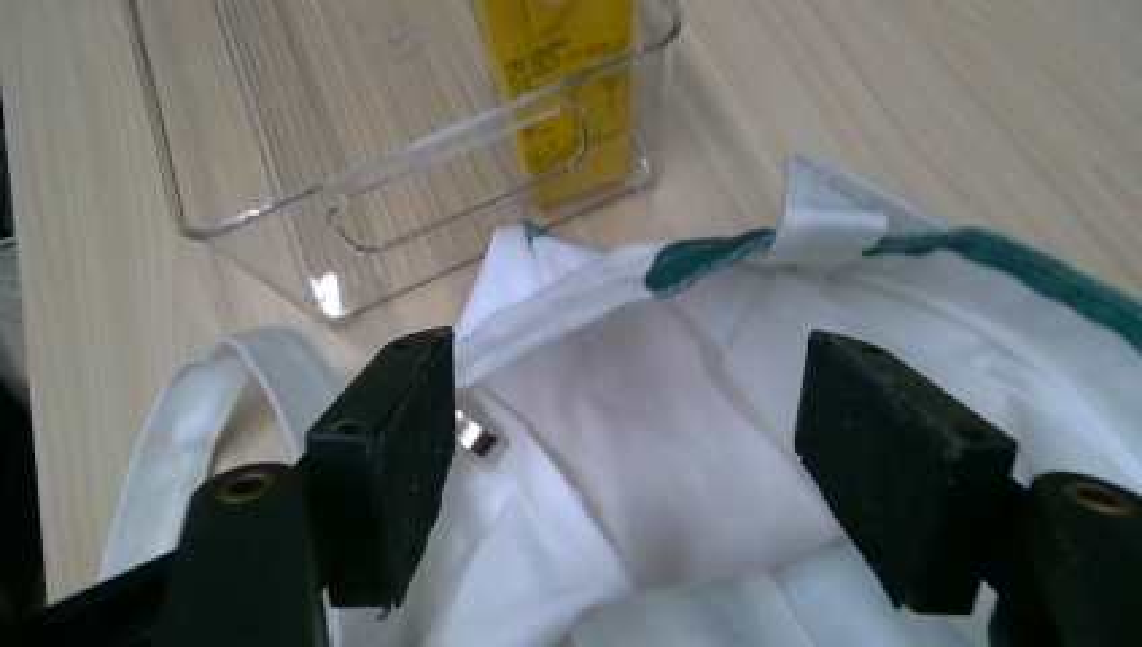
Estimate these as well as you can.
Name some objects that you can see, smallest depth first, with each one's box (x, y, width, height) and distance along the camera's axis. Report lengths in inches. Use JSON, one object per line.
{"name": "yellow box", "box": [474, 0, 159, 208], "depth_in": 6.3}
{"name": "white cloth garment", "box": [331, 159, 811, 485], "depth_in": 6.9}
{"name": "clear plastic bin", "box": [127, 0, 554, 321], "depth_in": 10.2}

